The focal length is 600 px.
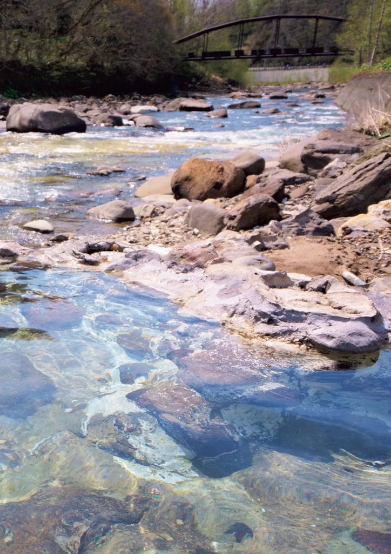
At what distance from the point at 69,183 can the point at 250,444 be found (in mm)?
7058

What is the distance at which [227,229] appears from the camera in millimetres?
5704

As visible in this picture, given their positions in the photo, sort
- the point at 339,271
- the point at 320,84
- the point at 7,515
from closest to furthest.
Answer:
1. the point at 7,515
2. the point at 339,271
3. the point at 320,84

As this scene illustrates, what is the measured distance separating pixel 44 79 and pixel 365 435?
2493cm

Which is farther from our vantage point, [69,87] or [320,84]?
[320,84]

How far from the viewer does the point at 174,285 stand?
429 centimetres

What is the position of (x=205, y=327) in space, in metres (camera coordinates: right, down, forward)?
(0.06, 0.30, 3.54)

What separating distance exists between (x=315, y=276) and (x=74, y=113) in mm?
11998

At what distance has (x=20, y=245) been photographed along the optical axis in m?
5.53

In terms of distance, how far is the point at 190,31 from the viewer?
142ft

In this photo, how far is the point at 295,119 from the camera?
1899cm

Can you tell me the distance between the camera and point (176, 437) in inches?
97.4

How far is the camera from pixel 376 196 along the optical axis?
5998 millimetres

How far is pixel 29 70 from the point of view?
80.7 feet

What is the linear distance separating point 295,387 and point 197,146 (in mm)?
10624

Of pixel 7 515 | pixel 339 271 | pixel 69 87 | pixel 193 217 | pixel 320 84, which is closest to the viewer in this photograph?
pixel 7 515

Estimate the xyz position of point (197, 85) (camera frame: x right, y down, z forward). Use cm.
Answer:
(17, -1134, 3542)

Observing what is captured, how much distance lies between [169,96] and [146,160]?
21.2m

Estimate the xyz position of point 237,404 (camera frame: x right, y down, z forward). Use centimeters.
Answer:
(19, 58, 271)

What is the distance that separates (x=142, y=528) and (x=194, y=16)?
47.0 meters

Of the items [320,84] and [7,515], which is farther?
[320,84]

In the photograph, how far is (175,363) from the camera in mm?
3092

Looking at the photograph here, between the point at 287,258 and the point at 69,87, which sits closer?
the point at 287,258
